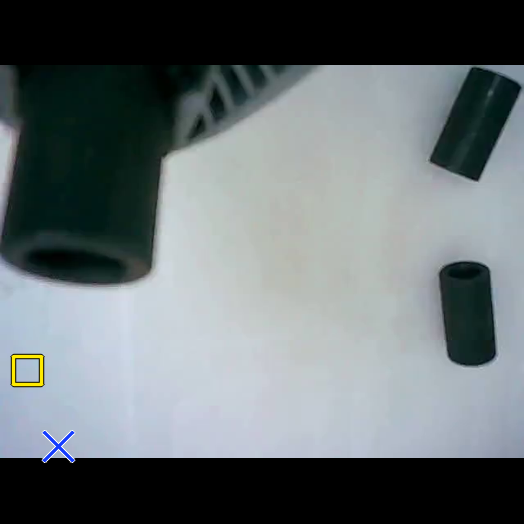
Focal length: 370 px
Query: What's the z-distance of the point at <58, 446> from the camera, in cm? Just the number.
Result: 26
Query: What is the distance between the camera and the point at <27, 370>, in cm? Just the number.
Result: 28
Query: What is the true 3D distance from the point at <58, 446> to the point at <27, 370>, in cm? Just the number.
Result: 6
